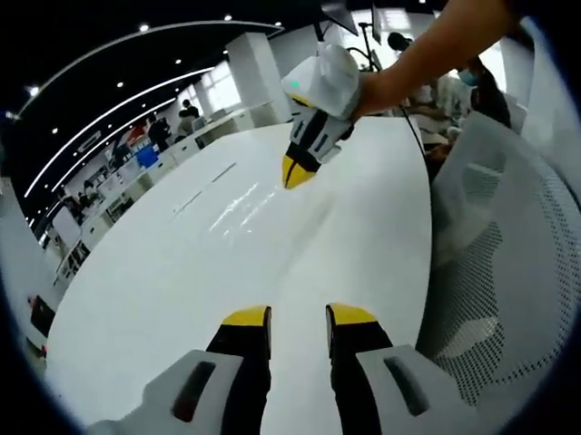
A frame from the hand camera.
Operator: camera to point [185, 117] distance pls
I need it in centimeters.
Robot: ~339 cm
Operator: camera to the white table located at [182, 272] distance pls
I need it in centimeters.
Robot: ~29 cm
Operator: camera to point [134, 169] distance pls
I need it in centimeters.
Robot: ~172 cm
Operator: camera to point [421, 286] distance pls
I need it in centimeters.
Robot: ~17 cm
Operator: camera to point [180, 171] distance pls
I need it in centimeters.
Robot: ~85 cm
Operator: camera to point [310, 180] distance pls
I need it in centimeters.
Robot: ~40 cm
